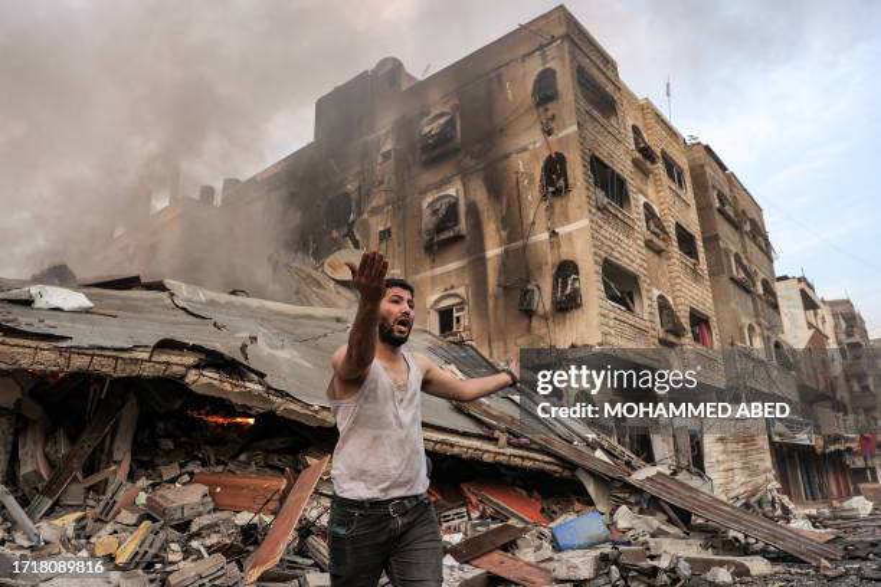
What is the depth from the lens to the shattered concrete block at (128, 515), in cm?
441.8
